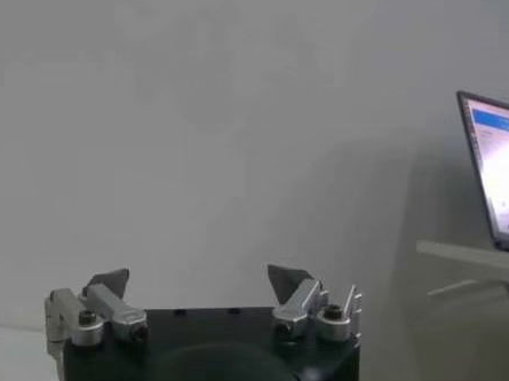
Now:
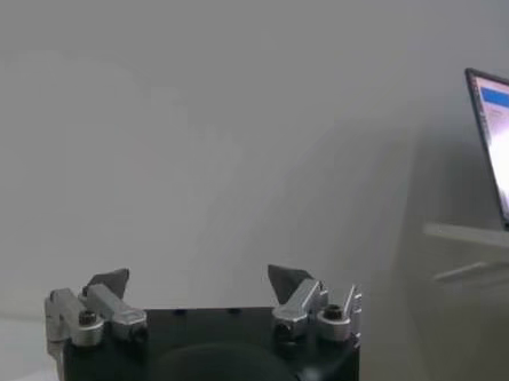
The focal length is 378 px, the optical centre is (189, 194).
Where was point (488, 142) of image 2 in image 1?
[479, 162]
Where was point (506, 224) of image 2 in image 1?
[495, 243]
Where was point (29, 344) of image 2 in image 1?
[37, 355]
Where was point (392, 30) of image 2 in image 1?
[387, 53]
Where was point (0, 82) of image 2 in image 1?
[13, 106]
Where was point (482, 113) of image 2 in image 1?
[473, 134]
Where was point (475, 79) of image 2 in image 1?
[466, 101]
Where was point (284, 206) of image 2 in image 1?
[282, 223]
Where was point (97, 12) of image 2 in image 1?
[105, 39]
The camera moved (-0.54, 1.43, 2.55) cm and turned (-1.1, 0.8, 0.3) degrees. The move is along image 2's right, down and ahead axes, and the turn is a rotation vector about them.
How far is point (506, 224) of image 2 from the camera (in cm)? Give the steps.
Same point in image 1: (495, 243)
Lens distortion: small
With the camera's turn undone = (495, 243) rotated by (1.1, -0.8, -0.3) degrees = (486, 234)
Shift in x = 486 - 506 = -20 px
Pixels from centre = 486 - 189 = 297 px
Depth = (focal length × move right - pixels from centre × move ahead) / shift = (378 × (-0.54) - 297 × 2.55) / (-20) = (-204.12 - 757.35) / (-20) = -961.47 / (-20) = 48.1 cm
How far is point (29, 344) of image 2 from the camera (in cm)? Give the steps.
Same point in image 1: (37, 355)
Lens distortion: small
With the camera's turn undone = (37, 355) rotated by (1.1, -0.8, -0.3) degrees = (33, 348)
Shift in x = 33 - 29 = 4 px, too small to triangulate
Estimated depth ≈ 43.5 cm
